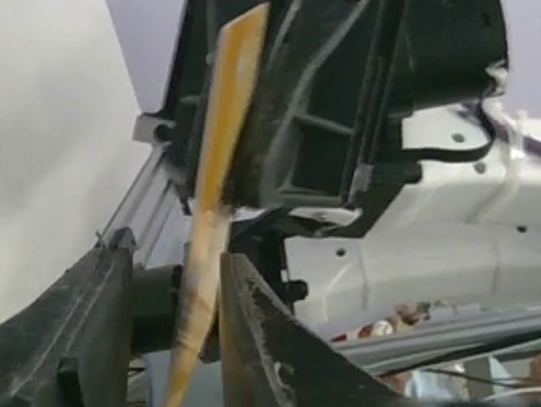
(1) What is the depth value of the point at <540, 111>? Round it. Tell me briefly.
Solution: The camera is 0.79 m from the point at <540, 111>.
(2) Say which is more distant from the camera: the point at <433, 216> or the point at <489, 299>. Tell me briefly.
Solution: The point at <489, 299> is further away.
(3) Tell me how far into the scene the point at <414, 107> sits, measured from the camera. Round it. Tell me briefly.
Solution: Somewhere near 0.32 m.
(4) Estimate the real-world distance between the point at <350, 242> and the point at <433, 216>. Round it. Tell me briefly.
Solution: About 0.10 m.
